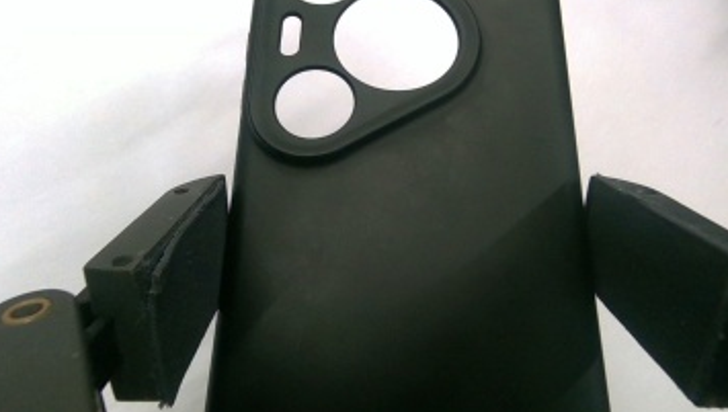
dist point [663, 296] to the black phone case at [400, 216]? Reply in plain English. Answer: approx 4.5 centimetres
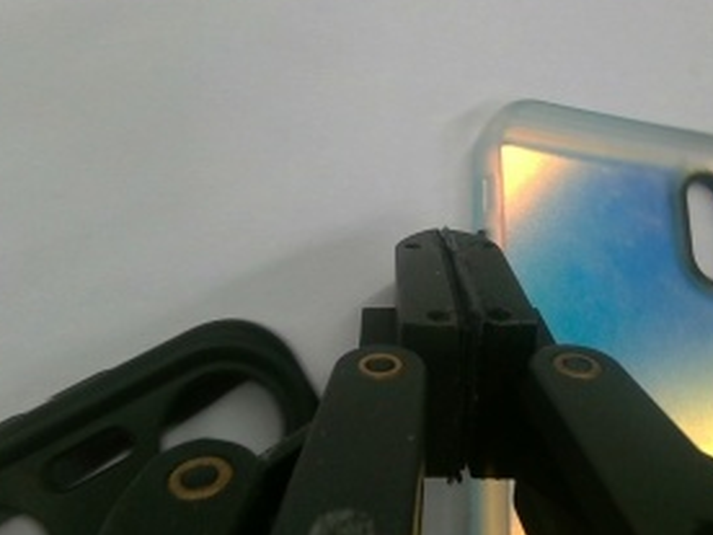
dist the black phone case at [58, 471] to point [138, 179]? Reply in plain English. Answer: approx 5.4 centimetres
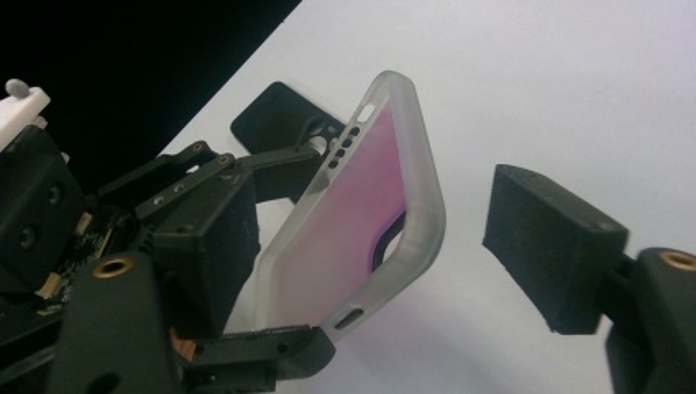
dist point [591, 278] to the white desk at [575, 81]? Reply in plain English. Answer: approx 21.7 centimetres
